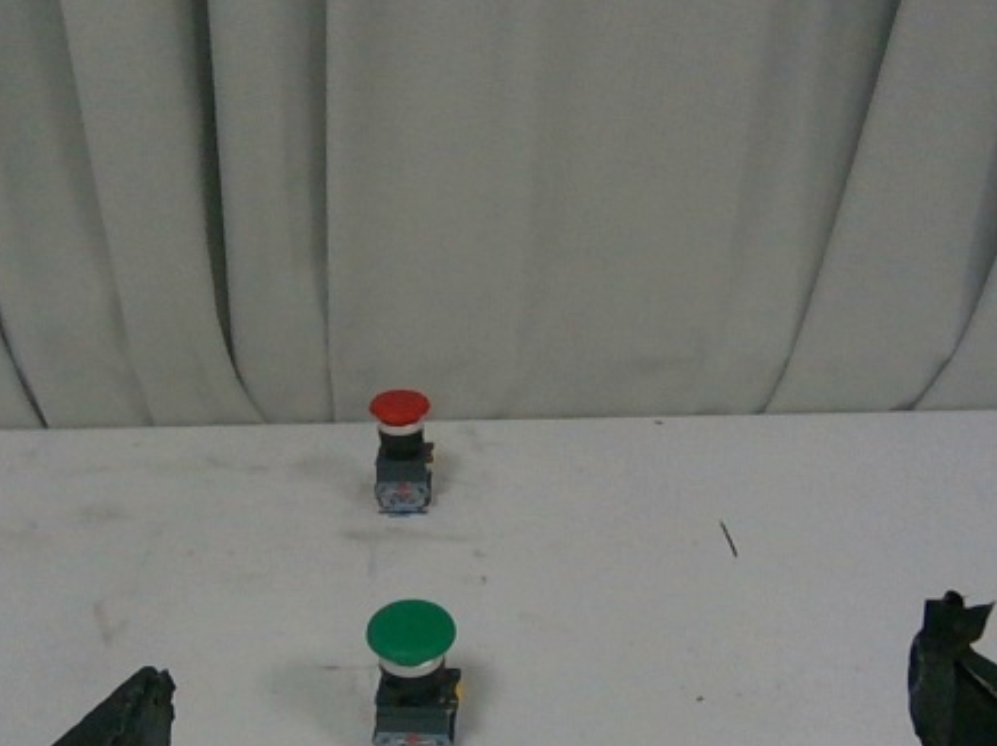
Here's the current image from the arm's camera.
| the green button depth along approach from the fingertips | 8.6 in. |
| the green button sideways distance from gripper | Left by 0.7 in. |
